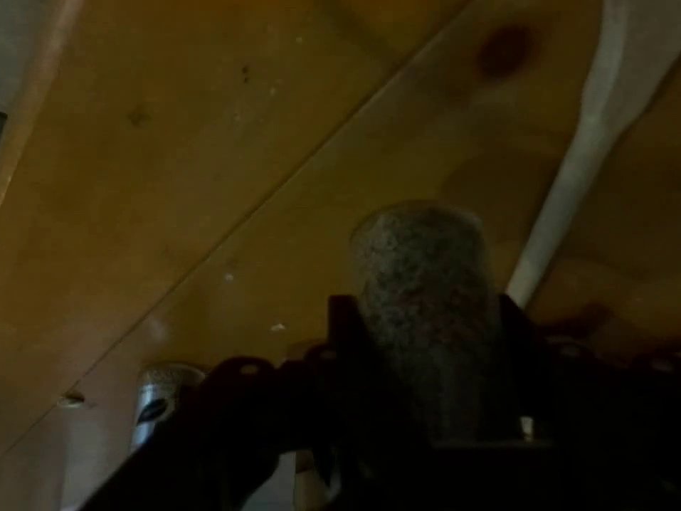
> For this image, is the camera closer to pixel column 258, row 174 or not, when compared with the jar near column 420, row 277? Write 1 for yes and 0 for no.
0
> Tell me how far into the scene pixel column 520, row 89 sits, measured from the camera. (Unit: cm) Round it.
16 cm
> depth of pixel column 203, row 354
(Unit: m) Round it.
0.33 m
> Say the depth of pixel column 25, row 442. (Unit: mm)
460 mm
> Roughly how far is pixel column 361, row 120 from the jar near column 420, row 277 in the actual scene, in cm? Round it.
6 cm
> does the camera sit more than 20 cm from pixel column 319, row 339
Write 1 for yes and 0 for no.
1
